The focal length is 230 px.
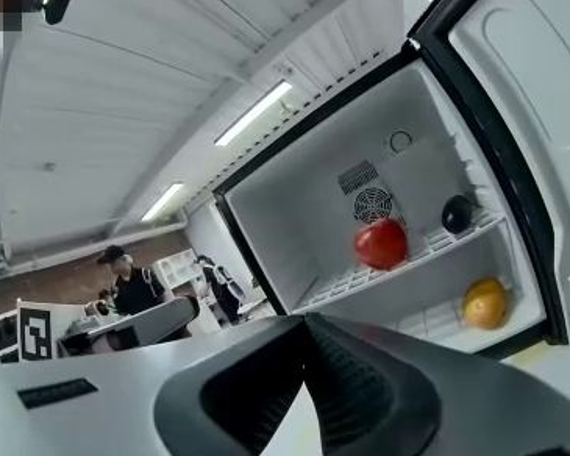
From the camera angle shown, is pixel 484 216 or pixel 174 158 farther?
pixel 174 158

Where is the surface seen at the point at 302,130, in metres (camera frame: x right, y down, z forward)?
(0.024, -0.141, 0.322)

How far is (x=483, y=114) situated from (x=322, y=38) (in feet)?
9.41

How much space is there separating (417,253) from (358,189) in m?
0.23

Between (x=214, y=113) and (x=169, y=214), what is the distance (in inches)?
119.75

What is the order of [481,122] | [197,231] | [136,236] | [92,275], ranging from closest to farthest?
[481,122] → [92,275] → [136,236] → [197,231]

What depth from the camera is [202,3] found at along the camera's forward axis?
1.25m

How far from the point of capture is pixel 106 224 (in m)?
3.76

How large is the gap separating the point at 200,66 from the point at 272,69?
84.6cm

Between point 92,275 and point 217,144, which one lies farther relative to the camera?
point 92,275

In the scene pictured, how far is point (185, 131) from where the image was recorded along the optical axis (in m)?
2.65

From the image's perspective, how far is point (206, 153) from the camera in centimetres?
326.7

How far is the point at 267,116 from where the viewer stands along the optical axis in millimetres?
3241

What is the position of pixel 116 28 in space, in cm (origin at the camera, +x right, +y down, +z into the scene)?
(-121.2, -131.5, 111.1)

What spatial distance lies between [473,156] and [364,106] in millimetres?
166

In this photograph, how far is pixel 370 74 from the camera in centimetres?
26.0

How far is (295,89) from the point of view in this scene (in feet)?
9.92

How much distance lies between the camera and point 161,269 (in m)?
4.49

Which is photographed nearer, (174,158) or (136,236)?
(174,158)

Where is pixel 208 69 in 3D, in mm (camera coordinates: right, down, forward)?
(-787, -1532, 1974)

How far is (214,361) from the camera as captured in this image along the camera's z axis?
7.1 cm

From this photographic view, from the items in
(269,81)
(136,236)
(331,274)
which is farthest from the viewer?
(136,236)

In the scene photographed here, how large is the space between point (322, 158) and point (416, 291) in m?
0.35
